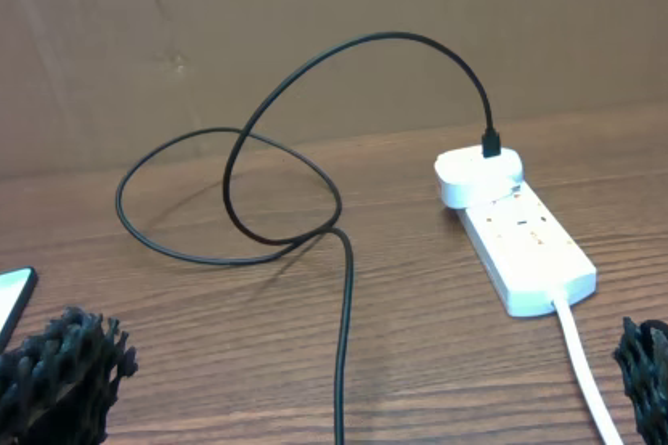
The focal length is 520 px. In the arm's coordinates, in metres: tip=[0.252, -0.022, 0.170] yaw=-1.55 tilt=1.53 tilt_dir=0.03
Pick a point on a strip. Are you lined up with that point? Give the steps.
Strip: pixel (519, 236)
Going straight down, the gripper lands: below the picture
Gap right in the picture ≈ 0.085 m
Gap up in the picture ≈ 0.245 m
Picture right, in the arm's axes = (cos(yaw), sin(yaw)) = (cos(-1.55), sin(-1.55)) = (0.021, -1.000)
Picture up, in the arm's axes = (-sin(yaw), cos(yaw)) = (1.000, 0.021)
Move = gap right × picture right + gap up × picture up = 0.085 × (0.021, -1.000) + 0.245 × (1.000, 0.021) = (0.247, -0.080) m
New position = tip + move = (0.252, -0.022) + (0.247, -0.080) = (0.499, -0.102) m
Distance to move = √(0.247² + (-0.080)²) = 0.260 m
Lined up (within 0.02 m)? 0.260 ≥ 0.02, so no
